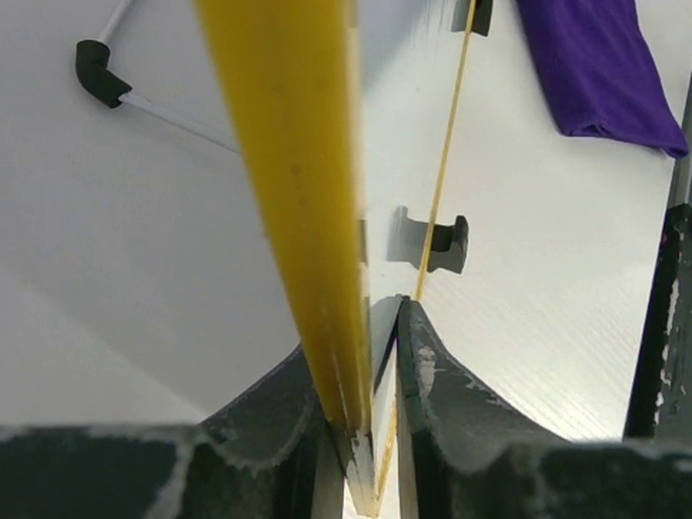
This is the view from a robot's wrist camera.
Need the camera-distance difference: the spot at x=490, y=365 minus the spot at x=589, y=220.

-8.1 cm

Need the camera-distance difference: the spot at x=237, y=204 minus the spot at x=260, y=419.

16.3 cm

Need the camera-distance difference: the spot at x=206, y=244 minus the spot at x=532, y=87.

-14.8 cm

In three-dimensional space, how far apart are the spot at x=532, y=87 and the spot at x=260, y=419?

35.0 cm

